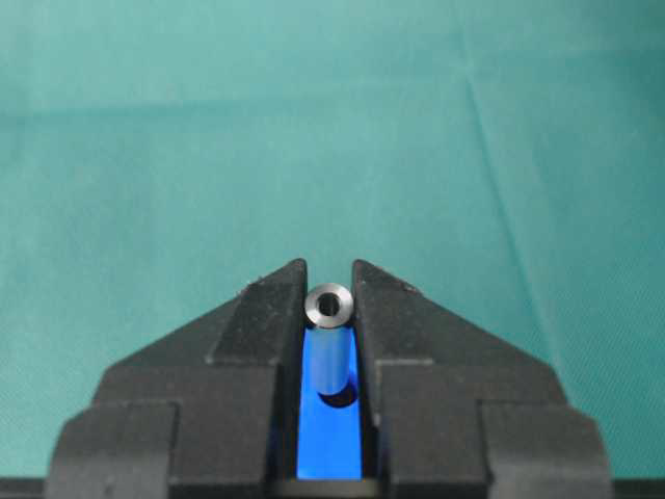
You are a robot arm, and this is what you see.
Distance of the gear at (x=329, y=438) from the lens, in mm? Tell me briefly.
Roughly 204mm.

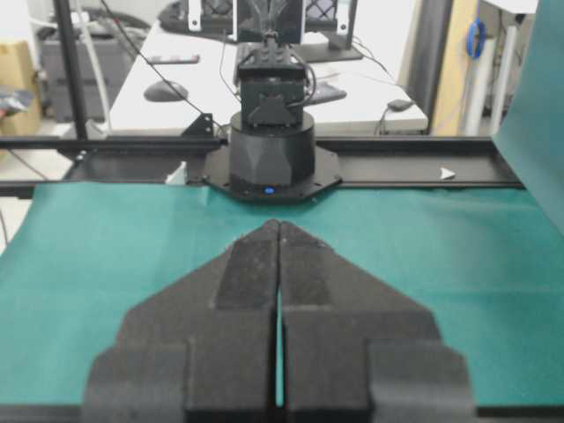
Distance of the white desk at (x=168, y=118) from the lens, in mm? Tell me briefly.
Roughly 1086mm.

